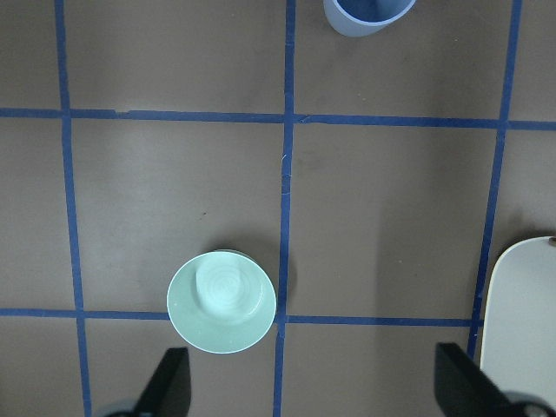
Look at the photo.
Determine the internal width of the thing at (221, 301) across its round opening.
4.3 in

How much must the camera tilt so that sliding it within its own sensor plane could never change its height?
12°

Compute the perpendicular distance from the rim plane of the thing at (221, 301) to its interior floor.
1.7 in

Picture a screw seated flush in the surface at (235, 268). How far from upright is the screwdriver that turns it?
7°

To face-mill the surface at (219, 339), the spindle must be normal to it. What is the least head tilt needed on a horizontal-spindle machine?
15°

